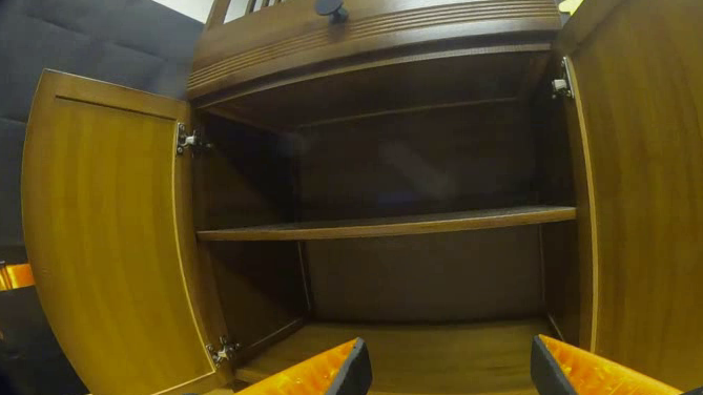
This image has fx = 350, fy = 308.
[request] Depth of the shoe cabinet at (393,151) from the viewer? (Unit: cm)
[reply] 72.3 centimeters
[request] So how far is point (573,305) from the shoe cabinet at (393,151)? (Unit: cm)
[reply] 50.6 centimeters
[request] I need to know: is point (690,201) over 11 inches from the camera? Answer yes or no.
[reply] No
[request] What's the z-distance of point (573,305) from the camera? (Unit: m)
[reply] 0.344 meters
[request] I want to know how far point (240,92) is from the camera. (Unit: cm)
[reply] 47.1 centimeters
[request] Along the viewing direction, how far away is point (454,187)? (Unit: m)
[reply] 0.677 meters
